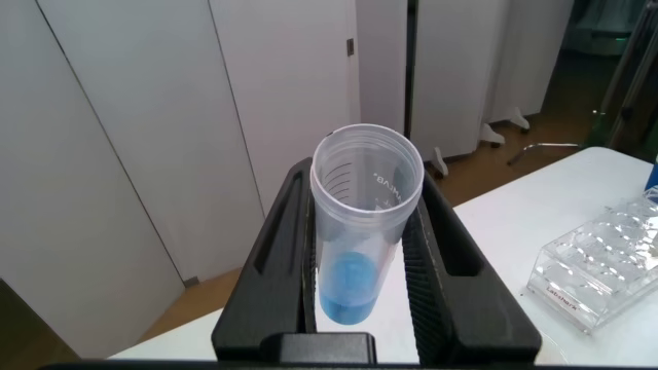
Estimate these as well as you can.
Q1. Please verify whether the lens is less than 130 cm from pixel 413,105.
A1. nope

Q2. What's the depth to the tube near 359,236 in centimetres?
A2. around 9.6 cm

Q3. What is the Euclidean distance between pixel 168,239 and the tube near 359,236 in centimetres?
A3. around 133.4 cm

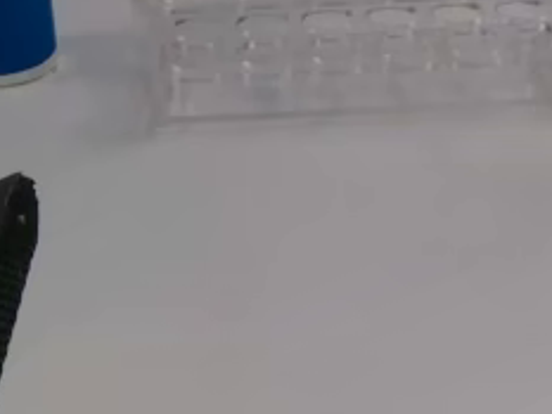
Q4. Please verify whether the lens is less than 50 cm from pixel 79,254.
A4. yep

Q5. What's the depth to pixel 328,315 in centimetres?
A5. around 30.4 cm

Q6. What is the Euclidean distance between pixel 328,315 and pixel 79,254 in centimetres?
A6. around 11.5 cm

